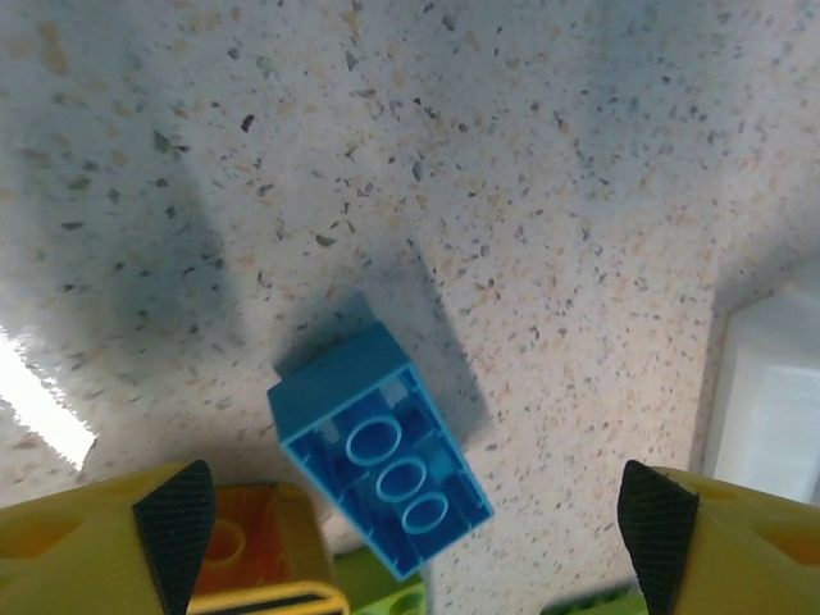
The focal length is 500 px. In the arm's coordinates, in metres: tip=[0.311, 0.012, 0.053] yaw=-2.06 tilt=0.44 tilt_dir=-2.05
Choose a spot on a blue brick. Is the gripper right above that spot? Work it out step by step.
Blue brick: at (360, 426)
Spot straight below the gripper: (378, 425)
Offset right in the picture: about -0.003 m
Offset up in the picture: about 0.002 m
Picture right, in the arm's axes = (cos(yaw), sin(yaw)) = (cos(-2.06), sin(-2.06)) = (-0.470, -0.883)
Picture up, in the arm's axes = (-sin(yaw), cos(yaw)) = (0.883, -0.470)
Move = offset right * picture right + offset up * picture up = -0.003 * (-0.470, -0.883) + 0.002 * (0.883, -0.470) = (0.003, 0.002) m
Goal = tip + move = (0.311, 0.012) + (0.003, 0.002) = (0.314, 0.014) m
Distance to move = sqrt(0.003^2 + 0.002^2) = 0.004 m
Lined up (within 0.02 m)? 0.004 < 0.02, so yes
